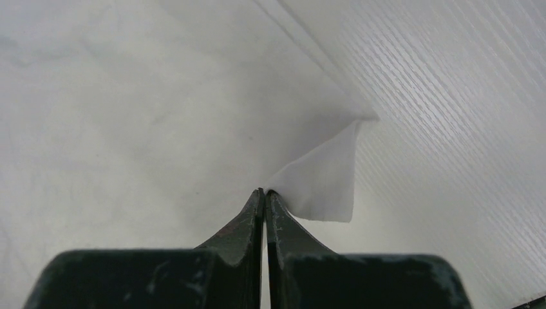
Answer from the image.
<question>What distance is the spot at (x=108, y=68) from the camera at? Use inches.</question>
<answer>8.0 inches.</answer>
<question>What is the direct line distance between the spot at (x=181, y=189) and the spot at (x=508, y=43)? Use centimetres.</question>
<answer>22.9 centimetres.</answer>
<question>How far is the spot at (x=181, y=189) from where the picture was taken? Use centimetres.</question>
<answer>22.0 centimetres.</answer>
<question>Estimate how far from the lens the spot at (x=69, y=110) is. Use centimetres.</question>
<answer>22.0 centimetres.</answer>
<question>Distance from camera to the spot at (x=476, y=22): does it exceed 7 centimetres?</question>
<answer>Yep.</answer>
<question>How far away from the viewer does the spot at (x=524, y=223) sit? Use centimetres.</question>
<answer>17.6 centimetres.</answer>
